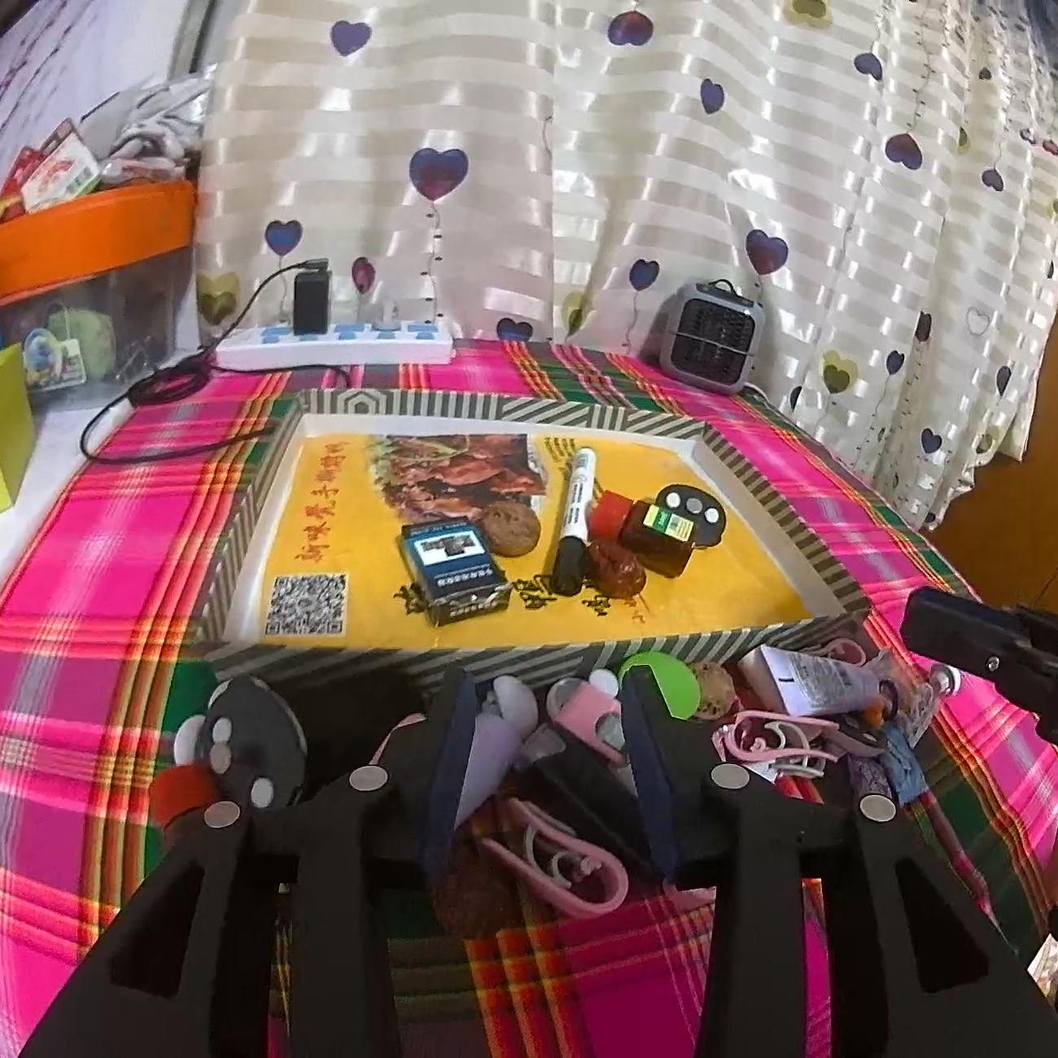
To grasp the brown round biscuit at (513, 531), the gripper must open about 3 centimetres.
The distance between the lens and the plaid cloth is 20 centimetres.
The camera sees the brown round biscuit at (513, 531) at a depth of 25 centimetres.
